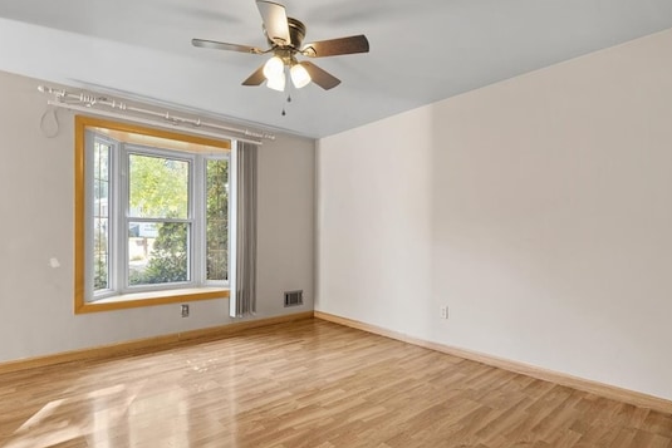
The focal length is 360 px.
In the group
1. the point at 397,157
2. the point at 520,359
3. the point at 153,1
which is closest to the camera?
the point at 153,1

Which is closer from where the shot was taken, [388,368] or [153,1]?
[153,1]

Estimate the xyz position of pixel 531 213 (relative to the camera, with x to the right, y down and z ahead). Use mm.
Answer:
(1668, -82, 3093)

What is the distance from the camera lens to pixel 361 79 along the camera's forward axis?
3256 millimetres

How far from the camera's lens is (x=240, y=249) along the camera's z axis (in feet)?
14.2

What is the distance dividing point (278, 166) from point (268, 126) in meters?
0.54

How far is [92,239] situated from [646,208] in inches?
186

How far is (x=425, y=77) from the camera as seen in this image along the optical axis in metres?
3.21

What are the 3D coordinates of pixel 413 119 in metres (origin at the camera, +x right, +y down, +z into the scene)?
(0.86, -1.15, 4.03)

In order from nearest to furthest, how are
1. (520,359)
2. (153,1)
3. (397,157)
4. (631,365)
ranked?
(153,1), (631,365), (520,359), (397,157)

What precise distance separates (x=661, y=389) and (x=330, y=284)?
3415 mm

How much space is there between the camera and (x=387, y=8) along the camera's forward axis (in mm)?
2228

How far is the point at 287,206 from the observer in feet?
16.2

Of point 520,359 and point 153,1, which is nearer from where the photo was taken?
point 153,1

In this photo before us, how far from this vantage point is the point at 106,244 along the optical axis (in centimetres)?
382

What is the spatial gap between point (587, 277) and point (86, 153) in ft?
15.0

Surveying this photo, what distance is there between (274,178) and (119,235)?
1.94 meters

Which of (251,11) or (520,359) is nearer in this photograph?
(251,11)

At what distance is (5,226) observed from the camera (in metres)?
2.98

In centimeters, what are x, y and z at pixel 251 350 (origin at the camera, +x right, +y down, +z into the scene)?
(-86, 130, 361)

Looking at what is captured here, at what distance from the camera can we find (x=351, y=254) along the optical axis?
4725 mm

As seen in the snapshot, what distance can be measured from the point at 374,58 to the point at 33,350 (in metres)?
3.82

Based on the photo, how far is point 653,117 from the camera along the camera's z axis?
8.36ft
